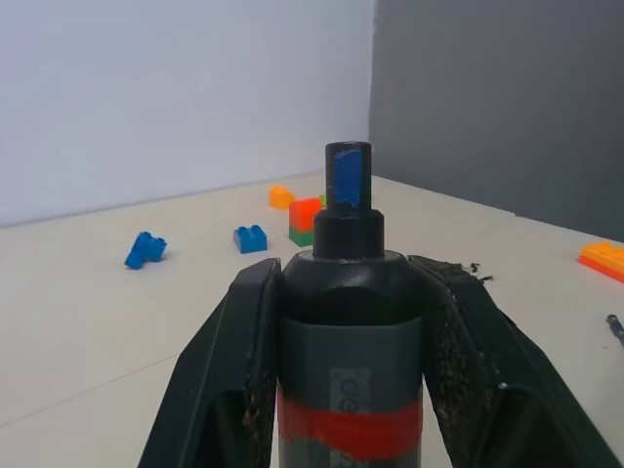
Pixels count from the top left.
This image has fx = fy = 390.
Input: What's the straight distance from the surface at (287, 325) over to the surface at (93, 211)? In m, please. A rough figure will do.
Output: 0.58 m
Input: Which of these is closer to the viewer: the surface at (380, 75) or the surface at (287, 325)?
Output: the surface at (287, 325)
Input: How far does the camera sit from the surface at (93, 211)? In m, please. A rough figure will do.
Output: 0.56 m
